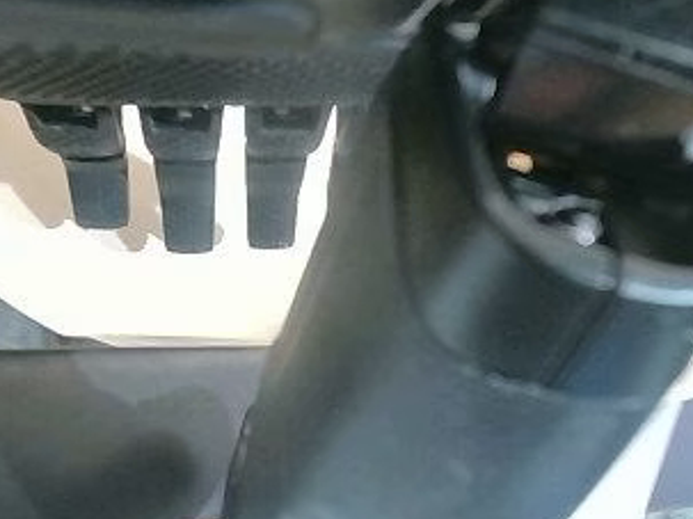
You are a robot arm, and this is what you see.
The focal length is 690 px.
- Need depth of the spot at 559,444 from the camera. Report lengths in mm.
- About 56 millimeters.
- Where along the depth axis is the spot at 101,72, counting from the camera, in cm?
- Estimated at 7.3 centimeters.
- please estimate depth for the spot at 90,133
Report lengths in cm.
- 11.7 centimeters or so.
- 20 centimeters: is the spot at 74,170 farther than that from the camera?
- Nope.
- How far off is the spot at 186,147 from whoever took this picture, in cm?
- Roughly 12.4 centimeters from the viewpoint.
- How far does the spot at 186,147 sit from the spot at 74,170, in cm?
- They're about 2.6 centimeters apart.
